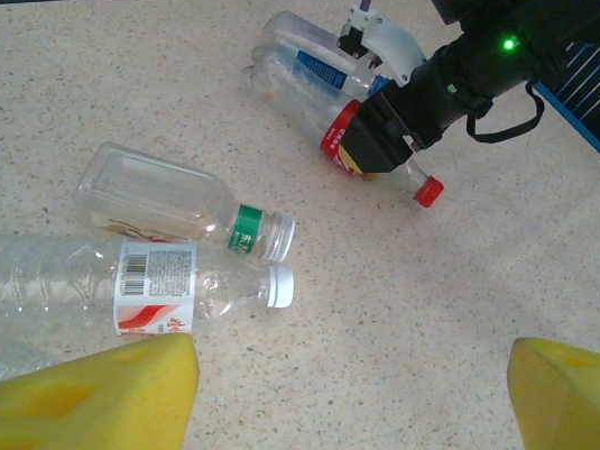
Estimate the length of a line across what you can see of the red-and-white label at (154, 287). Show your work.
True size ~ 4.8 cm
Endpoints: (116, 287), (194, 287)
Apparent size = 194 - 116 = 78 px
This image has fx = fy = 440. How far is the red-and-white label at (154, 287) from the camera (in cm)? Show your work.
Distance = focal length * true size / apparent size = 440 * 4.8 / 78 = 27.1 cm
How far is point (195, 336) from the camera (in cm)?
33.2
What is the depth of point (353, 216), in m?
0.442
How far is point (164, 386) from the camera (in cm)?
7.9
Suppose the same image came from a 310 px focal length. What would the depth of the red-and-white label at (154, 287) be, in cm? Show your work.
Distance = focal length * true size / apparent size = 310 * 4.8 / 78 = 19.1 cm
